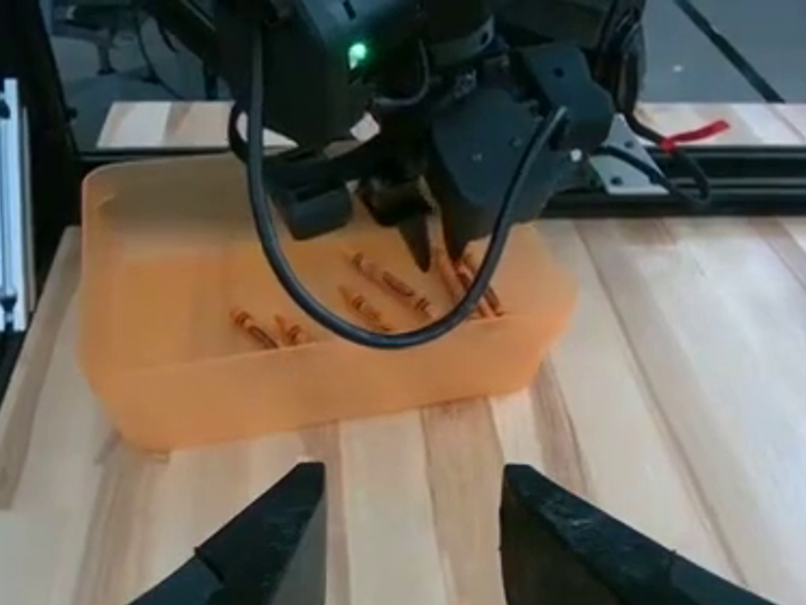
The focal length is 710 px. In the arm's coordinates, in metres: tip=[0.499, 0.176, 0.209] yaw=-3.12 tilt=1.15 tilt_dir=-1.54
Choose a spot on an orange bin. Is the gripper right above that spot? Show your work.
Orange bin: pixel (325, 400)
Spot straight below the gripper: below the picture
Offset right in the picture ~ -0.033 m
Offset up in the picture ~ 0.193 m
Picture right, in the arm's axes = (cos(yaw), sin(yaw)) = (cos(-3.12), sin(-3.12)) = (-1.000, -0.022)
Picture up, in the arm's axes = (-sin(yaw), cos(yaw)) = (0.022, -1.000)
Move = offset right * picture right + offset up * picture up = -0.033 * (-1.000, -0.022) + 0.193 * (0.022, -1.000) = (0.037, -0.192) m
Target = tip + move = (0.499, 0.176) + (0.037, -0.192) = (0.536, -0.016) m
Length of the move = sqrt(0.037**2 + (-0.192)**2) = 0.196 m
Lined up (within 0.02 m)? 0.196 >= 0.02, so no
